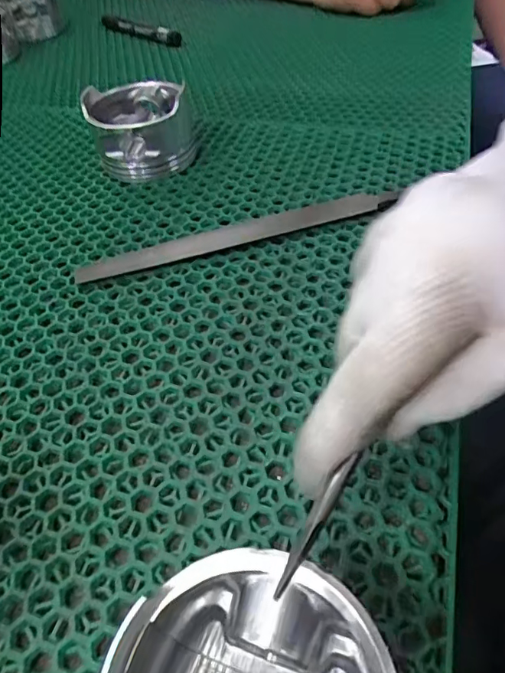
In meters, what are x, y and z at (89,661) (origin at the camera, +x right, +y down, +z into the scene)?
(-0.059, 0.118, 0.176)

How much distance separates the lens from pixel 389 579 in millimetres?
185

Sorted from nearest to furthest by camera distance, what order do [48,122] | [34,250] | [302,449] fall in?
[302,449] < [34,250] < [48,122]

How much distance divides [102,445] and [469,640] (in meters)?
0.282

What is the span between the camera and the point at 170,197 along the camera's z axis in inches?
14.08

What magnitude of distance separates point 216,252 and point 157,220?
0.062 metres

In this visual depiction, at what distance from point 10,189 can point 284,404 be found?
0.297 meters

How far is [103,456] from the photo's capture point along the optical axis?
0.226 metres

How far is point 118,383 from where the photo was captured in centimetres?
25.3

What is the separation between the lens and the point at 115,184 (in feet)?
1.221

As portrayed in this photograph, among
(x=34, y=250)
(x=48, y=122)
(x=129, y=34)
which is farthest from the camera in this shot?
(x=129, y=34)

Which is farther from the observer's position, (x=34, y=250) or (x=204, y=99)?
(x=204, y=99)

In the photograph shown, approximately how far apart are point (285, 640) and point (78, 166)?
0.375 m

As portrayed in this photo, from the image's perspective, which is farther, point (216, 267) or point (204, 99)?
point (204, 99)

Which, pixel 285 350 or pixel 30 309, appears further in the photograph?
pixel 30 309

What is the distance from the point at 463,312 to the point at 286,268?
16.4 cm

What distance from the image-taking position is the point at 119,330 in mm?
275

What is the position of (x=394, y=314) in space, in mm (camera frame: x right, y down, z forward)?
(45, -7, 151)

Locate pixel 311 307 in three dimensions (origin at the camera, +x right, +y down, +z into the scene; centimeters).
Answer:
(3.4, -1.7, 27.8)

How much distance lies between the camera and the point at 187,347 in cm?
26.5

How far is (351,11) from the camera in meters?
0.571

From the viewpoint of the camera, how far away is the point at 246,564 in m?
0.152

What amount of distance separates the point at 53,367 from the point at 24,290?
0.072 metres
